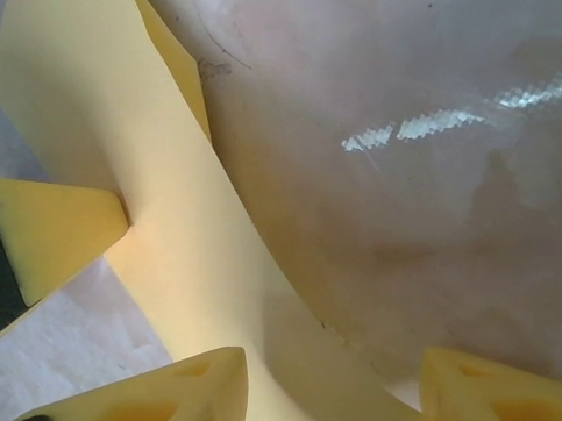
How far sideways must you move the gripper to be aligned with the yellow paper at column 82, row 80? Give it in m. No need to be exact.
Just about 0.08 m left.
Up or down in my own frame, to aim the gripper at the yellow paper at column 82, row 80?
It's up.
